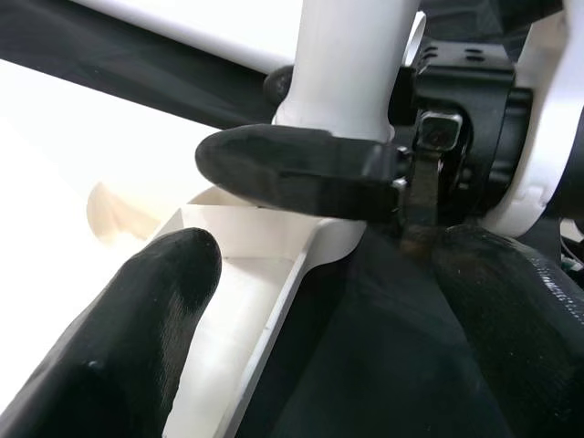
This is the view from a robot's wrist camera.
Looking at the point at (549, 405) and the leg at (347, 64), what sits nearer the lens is the point at (549, 405).
